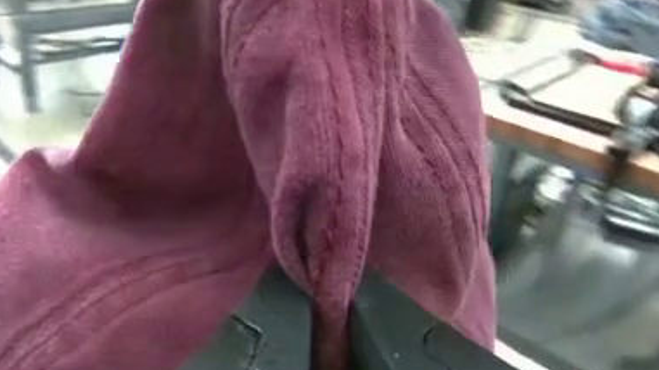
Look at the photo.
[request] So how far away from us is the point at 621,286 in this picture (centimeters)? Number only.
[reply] 236.3
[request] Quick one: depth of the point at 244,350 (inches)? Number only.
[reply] 2.6
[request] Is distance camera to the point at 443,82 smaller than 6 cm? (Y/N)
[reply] N
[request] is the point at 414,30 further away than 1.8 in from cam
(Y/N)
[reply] Y
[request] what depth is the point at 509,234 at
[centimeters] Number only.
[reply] 211.5
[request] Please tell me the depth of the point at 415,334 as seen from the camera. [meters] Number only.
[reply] 0.072
